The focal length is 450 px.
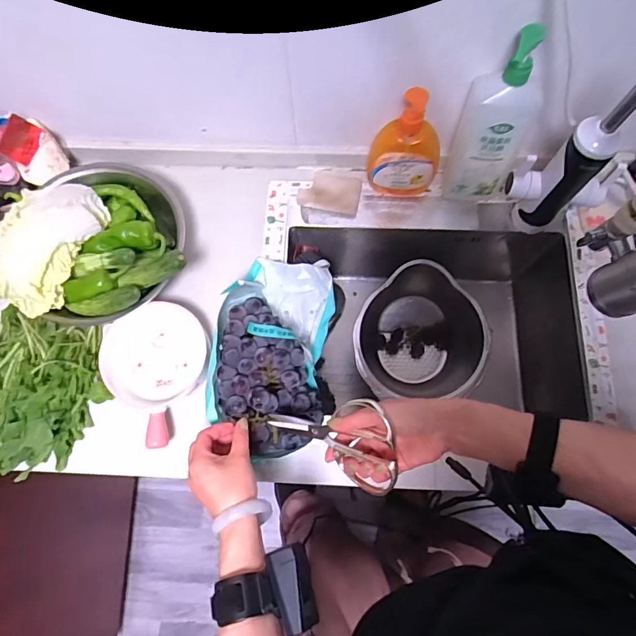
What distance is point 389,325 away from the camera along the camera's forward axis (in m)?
0.864

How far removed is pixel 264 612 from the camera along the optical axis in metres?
0.402

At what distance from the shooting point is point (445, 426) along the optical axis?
445mm

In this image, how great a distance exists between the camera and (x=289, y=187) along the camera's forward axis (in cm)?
75.4

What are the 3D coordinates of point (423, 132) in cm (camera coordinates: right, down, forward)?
(15.1, -26.6, 64.7)

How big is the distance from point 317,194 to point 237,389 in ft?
1.146

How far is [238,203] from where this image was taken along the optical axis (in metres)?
0.754

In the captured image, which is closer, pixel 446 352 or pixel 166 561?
pixel 446 352

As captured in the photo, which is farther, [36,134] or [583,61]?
[36,134]

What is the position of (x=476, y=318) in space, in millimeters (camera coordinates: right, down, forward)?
(269, 1, 762)

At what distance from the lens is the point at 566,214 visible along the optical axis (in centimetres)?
71.8

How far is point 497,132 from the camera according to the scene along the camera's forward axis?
59.1 cm

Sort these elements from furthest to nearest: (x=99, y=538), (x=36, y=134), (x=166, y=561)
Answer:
(x=166, y=561) → (x=99, y=538) → (x=36, y=134)

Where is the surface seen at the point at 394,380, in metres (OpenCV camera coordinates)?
(0.145, 0.117, 0.846)

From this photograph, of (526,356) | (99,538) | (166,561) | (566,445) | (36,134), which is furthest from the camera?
(166,561)

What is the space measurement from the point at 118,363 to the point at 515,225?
0.649m

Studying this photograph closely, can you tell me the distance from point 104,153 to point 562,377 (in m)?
0.833

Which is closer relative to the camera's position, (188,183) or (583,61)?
(583,61)

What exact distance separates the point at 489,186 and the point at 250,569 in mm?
607

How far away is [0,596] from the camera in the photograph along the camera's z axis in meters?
0.777

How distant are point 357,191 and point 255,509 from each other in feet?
1.659

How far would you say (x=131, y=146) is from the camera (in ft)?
2.463

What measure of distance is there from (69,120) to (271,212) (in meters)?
0.354
